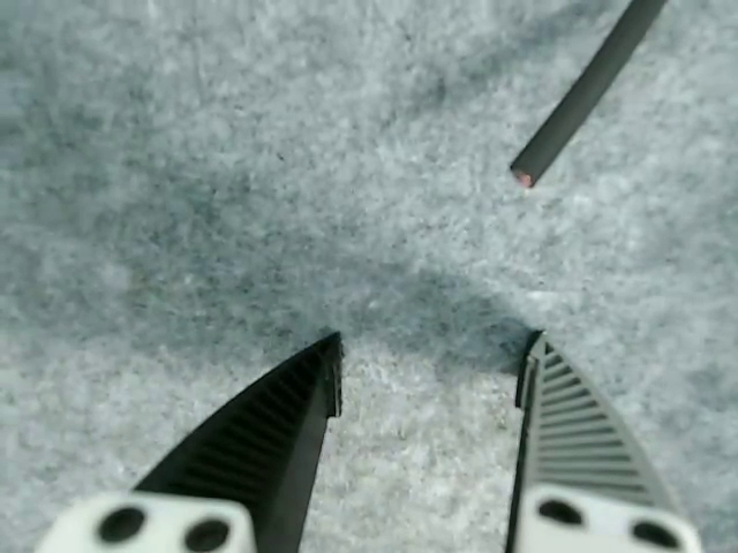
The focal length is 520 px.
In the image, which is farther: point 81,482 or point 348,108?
point 81,482

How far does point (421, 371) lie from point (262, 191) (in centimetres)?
5.4

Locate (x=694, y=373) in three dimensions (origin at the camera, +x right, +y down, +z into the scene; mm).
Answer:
(74, 22, 119)

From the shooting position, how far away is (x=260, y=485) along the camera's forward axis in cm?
8.4

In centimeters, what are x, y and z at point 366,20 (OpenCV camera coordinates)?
(0.0, -4.4, 8.9)

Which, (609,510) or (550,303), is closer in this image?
(609,510)

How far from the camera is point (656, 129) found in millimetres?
96

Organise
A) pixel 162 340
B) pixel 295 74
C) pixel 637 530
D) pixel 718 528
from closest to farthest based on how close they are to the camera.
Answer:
pixel 637 530 < pixel 295 74 < pixel 162 340 < pixel 718 528

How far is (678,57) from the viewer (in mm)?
91

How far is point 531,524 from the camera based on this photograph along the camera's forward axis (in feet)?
0.23

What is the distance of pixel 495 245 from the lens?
10.6 centimetres

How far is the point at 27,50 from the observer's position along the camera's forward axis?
9.1 centimetres

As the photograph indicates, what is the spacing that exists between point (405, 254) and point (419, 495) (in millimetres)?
68

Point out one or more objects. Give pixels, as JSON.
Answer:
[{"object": "dark cable", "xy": [575, 110]}]

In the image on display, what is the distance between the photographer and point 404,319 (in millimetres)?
114

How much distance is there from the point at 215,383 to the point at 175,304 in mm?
21

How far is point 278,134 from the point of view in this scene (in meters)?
0.10
